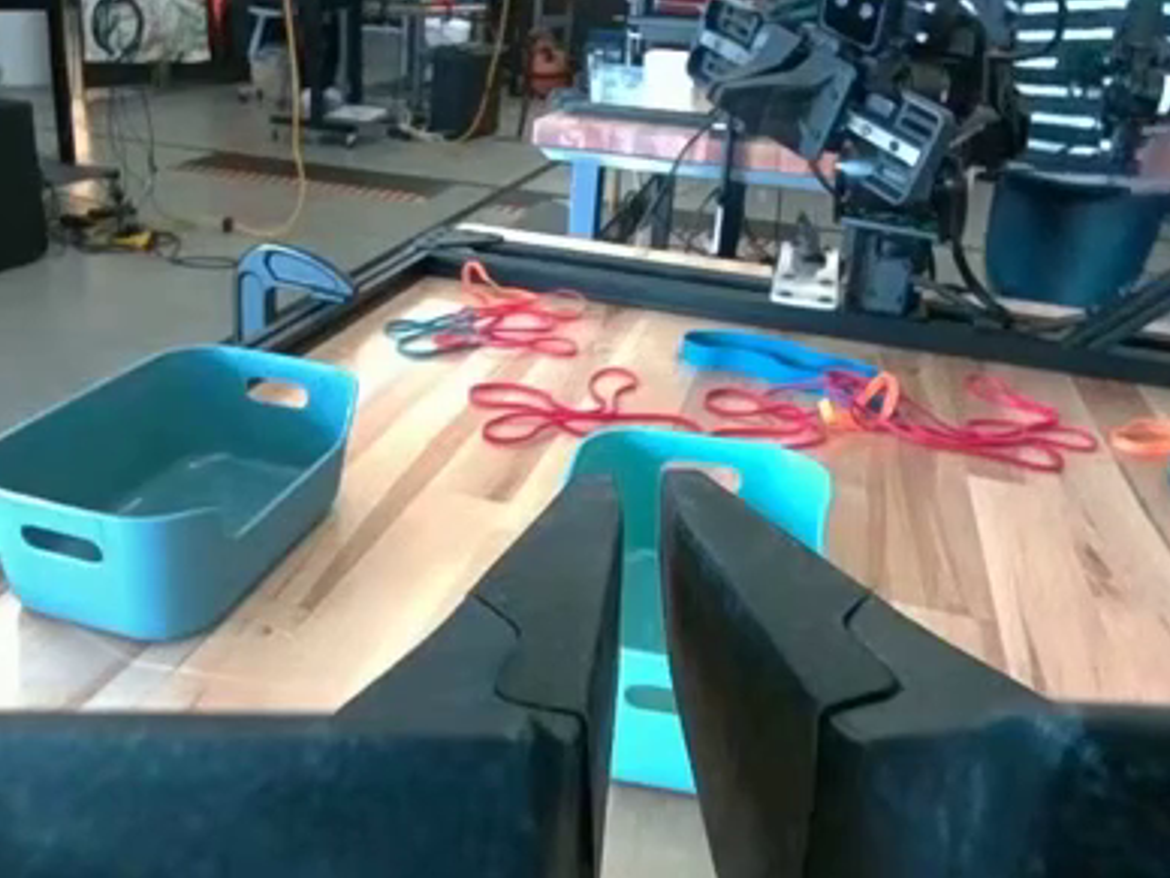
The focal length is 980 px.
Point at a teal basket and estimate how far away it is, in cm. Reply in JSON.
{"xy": [782, 478], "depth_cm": 40.1}
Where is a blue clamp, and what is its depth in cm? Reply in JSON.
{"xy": [272, 267], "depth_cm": 69.5}
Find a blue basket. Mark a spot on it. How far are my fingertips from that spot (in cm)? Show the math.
Where the fingertips would meet: at (649, 520), depth ≈ 11.0 cm
Blue basket: at (161, 487), depth ≈ 45.1 cm
Forward = object depth - fingertip depth = 45.1 - 11.0 = 34.1 cm
Right of the fingertips ≈ -19.4 cm
Down from the fingertips ≈ 4.5 cm
Distance = √(forward² + right² + down²) = √(34.1² + (-19.4)² + 4.5²) = 39.5 cm
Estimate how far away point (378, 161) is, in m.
5.371
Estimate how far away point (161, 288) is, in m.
3.330
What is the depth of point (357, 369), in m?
0.618
